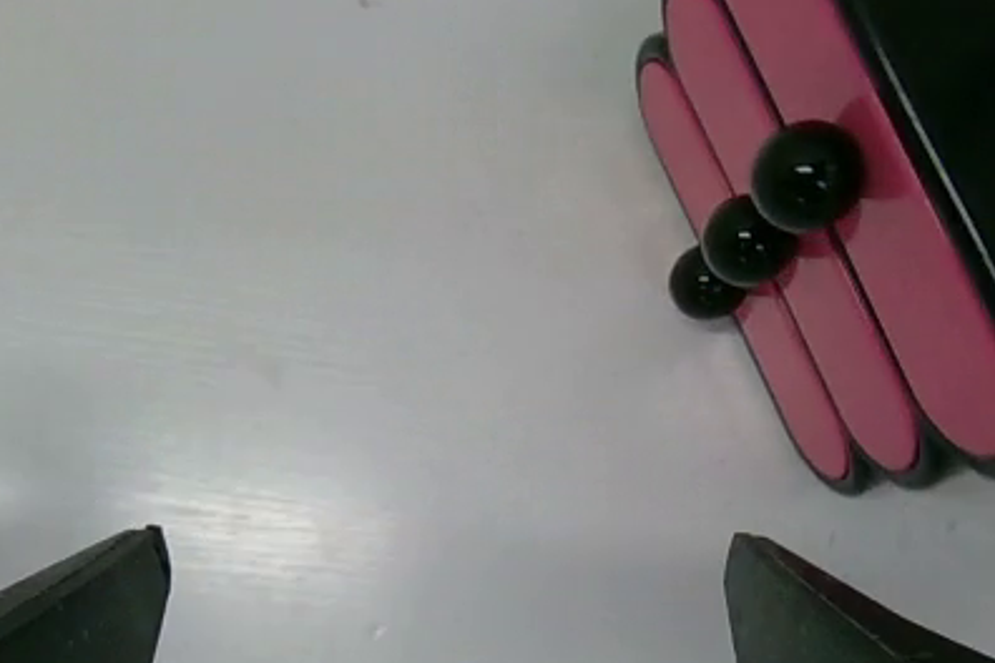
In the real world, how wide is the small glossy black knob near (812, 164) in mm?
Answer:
29 mm or so.
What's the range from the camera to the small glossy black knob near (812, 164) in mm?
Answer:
Somewhere near 258 mm.
